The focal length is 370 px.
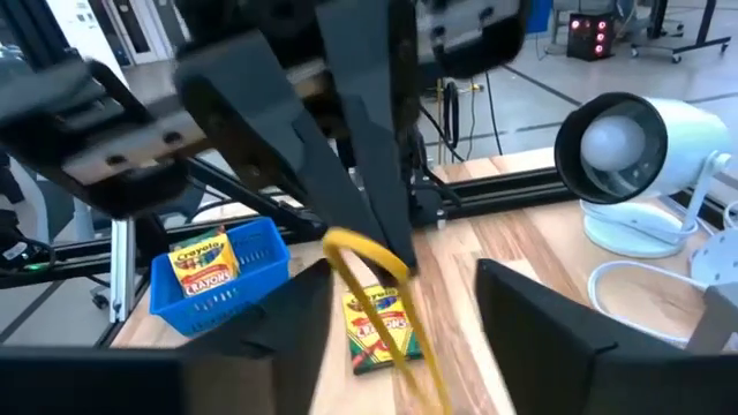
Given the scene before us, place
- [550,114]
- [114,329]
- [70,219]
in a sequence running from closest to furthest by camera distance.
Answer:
[114,329] < [70,219] < [550,114]

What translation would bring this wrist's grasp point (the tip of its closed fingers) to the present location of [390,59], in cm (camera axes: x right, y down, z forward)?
(-0.4, -6.5, 0.6)

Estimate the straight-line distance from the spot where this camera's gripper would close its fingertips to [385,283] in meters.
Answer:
0.014

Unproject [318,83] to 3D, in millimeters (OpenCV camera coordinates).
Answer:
(-18, -44, 130)

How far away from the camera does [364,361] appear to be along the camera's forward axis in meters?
0.349

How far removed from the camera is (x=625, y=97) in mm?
362

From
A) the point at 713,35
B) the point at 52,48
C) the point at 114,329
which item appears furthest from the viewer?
the point at 713,35

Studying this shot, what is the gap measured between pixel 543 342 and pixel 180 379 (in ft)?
0.206

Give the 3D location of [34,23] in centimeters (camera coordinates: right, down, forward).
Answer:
(-35.2, -19.4, 39.0)

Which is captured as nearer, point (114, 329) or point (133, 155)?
point (133, 155)

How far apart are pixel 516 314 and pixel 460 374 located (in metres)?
0.286

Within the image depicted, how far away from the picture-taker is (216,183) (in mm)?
492

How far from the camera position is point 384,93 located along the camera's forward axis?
0.348 ft

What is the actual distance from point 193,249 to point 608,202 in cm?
46.5

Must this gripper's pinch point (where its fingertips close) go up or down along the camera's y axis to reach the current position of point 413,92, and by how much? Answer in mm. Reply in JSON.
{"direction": "up", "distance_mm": 59}

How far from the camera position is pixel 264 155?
0.408 feet

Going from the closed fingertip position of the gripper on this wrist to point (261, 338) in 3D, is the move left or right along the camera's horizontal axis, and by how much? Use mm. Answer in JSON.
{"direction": "left", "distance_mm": 28}

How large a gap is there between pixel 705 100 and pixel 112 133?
3.866 m

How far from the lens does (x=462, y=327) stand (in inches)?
14.81

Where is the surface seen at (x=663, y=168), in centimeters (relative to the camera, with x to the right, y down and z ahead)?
(26.4, -3.6, 33.3)

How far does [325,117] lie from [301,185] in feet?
0.164

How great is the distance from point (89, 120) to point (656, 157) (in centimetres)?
42.0

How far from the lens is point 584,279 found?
405 millimetres

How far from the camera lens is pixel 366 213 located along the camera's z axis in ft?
0.315

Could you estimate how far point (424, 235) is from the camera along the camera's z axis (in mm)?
517

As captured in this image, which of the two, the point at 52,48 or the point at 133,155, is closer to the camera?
the point at 133,155
